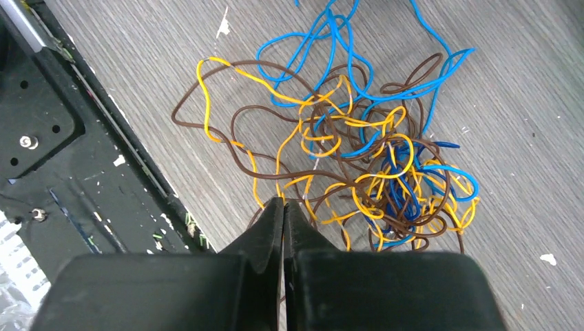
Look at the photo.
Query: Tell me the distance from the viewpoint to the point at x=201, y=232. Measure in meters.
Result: It's roughly 0.221 meters from the lens.
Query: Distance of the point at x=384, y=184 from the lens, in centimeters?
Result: 19.7 centimeters, roughly.
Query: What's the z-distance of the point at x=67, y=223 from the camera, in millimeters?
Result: 221 millimeters, roughly.
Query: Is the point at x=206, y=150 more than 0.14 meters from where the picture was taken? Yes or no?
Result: Yes
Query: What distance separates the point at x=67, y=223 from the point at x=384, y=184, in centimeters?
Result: They're about 23.3 centimeters apart.
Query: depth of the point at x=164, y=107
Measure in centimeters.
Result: Looks like 21.9 centimeters.
